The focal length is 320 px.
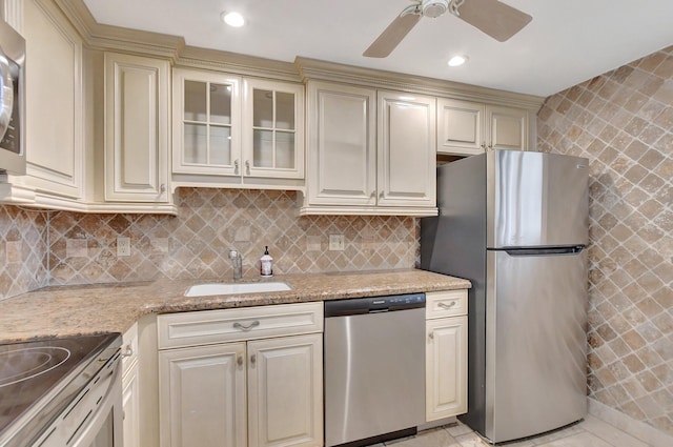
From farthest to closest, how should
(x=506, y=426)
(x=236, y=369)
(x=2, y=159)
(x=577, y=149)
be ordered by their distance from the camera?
(x=577, y=149)
(x=506, y=426)
(x=236, y=369)
(x=2, y=159)

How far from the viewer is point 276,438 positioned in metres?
1.59

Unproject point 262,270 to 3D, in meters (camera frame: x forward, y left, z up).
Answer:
(2.10, 0.49, -0.31)

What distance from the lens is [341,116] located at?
2008 millimetres

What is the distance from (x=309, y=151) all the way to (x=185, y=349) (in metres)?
1.25

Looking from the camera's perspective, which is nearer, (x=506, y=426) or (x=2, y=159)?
(x=2, y=159)

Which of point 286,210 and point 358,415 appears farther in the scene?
point 286,210

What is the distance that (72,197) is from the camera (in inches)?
57.0

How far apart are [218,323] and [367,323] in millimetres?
766

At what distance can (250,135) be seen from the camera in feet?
6.14

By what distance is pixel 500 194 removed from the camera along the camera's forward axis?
180cm

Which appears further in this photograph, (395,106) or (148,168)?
(395,106)

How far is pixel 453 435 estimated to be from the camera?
1.91 meters

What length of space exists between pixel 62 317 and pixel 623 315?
115 inches

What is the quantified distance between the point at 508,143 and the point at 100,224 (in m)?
2.83

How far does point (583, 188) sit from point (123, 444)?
105 inches

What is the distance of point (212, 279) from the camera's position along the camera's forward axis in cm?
203

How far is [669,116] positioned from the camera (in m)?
1.78

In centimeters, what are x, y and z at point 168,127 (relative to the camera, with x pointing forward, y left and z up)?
(173, 92, 52)

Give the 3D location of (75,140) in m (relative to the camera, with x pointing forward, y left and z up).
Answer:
(1.47, 1.22, 0.39)

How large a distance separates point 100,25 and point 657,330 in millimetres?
3426

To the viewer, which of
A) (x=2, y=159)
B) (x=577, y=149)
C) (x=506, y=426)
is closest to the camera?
(x=2, y=159)

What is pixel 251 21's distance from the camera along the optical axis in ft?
5.16
